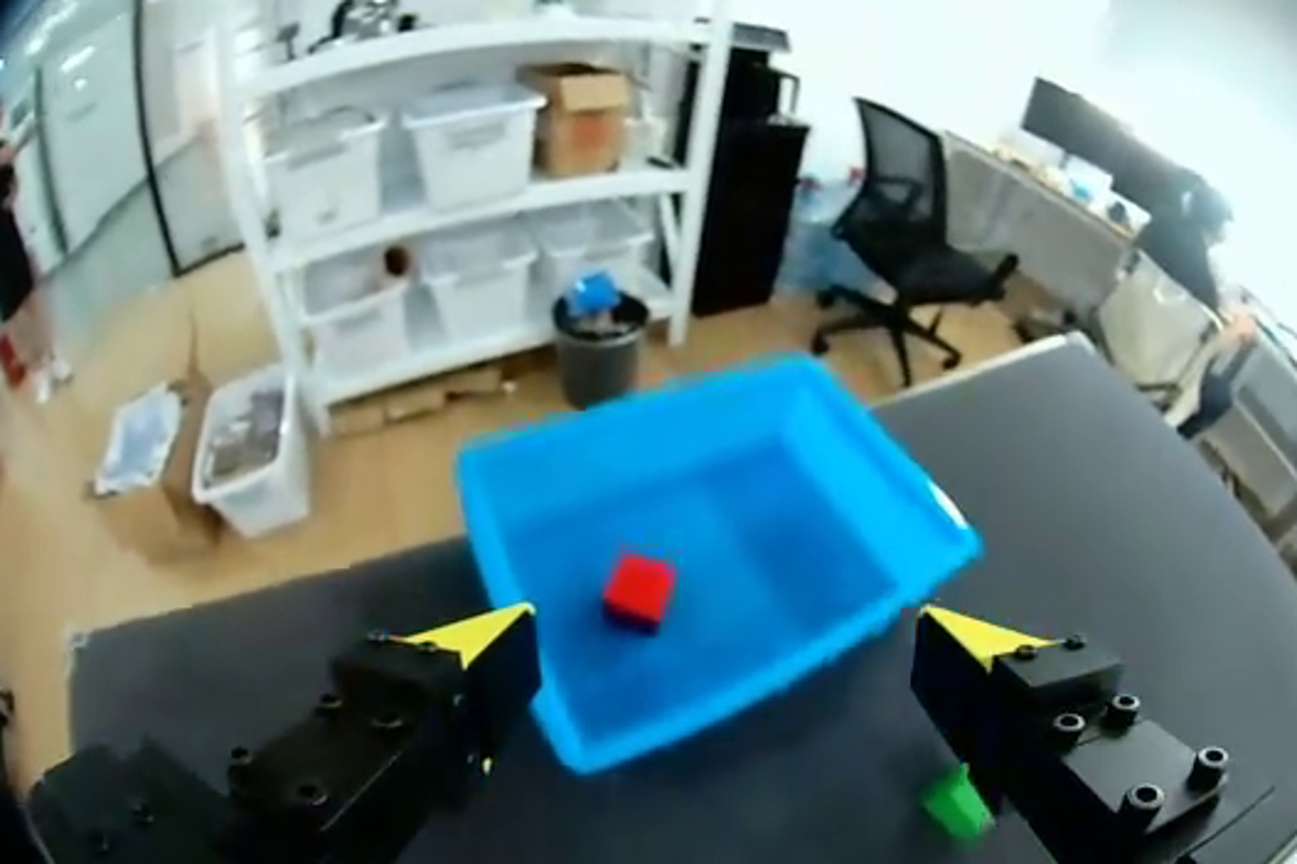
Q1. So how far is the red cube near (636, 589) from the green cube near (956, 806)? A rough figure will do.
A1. approx. 8 inches

